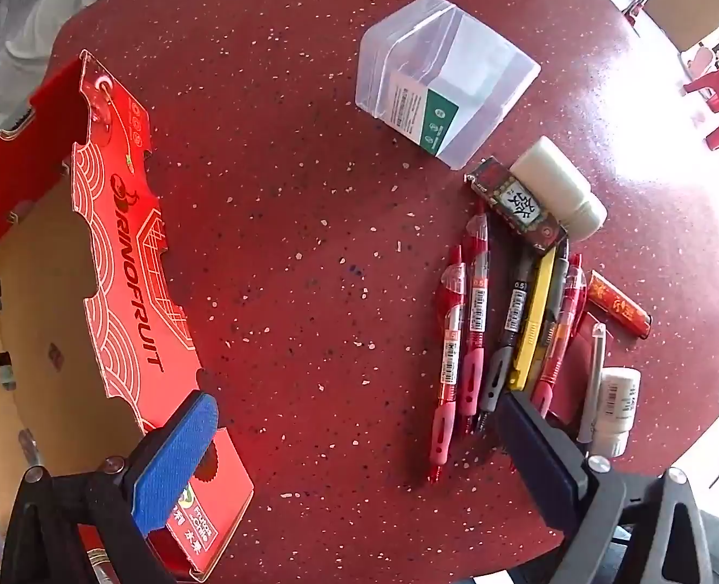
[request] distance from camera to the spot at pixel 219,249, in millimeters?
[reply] approximately 147 millimeters
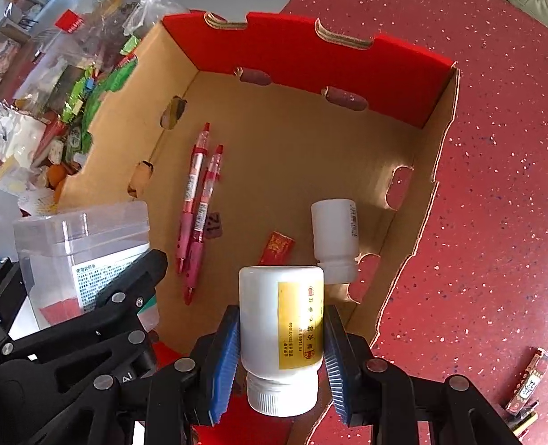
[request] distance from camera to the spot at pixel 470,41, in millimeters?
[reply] approximately 195 millimeters
